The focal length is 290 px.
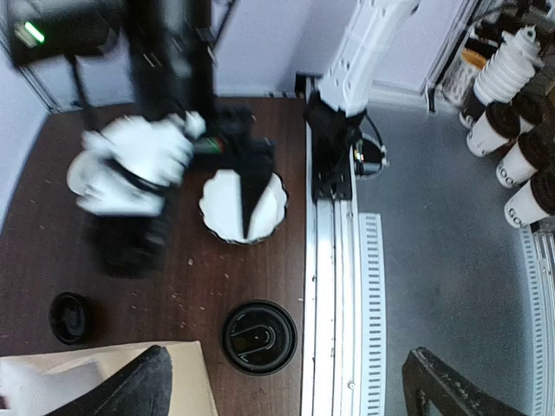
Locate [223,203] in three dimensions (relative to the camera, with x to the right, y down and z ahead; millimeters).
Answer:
(-100, -22, 466)

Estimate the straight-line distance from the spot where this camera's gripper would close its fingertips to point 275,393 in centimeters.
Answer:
35.2

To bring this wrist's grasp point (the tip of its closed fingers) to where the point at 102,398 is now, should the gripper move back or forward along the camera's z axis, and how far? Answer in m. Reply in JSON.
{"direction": "back", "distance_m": 0.036}

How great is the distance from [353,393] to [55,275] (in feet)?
1.847

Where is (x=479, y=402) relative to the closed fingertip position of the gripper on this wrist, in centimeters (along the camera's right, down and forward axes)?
(4.9, -0.5, -3.9)

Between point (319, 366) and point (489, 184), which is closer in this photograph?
point (319, 366)

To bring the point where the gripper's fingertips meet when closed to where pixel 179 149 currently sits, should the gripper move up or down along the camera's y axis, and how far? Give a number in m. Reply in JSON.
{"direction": "up", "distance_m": 0.089}

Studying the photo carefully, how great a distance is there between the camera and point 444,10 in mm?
408

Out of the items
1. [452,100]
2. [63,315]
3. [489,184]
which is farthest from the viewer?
[452,100]

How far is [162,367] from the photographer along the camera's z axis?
9.2 centimetres

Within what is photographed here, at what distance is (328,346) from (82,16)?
0.453 meters

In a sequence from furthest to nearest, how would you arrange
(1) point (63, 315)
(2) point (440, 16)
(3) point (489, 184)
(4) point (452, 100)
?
1. (4) point (452, 100)
2. (3) point (489, 184)
3. (2) point (440, 16)
4. (1) point (63, 315)

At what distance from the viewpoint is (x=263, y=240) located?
1.533ft

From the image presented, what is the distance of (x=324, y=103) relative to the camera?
15.29 inches

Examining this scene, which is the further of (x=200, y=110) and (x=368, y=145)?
(x=368, y=145)

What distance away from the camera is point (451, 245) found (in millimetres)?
464

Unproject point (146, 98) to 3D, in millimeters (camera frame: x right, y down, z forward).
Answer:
(-80, -69, 147)

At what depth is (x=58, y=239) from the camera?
457 millimetres

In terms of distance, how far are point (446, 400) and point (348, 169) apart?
1.536ft

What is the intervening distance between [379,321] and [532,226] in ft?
1.375

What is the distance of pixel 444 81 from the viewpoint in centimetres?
55.3

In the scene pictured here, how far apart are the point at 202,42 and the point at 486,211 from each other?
1.900ft

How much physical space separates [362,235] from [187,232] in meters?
0.290

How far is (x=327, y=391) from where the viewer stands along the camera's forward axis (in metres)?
0.377

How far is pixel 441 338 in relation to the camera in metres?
0.403

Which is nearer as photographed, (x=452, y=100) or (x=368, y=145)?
(x=368, y=145)

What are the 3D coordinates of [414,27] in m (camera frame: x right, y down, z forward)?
(0.255, -0.375, 0.456)
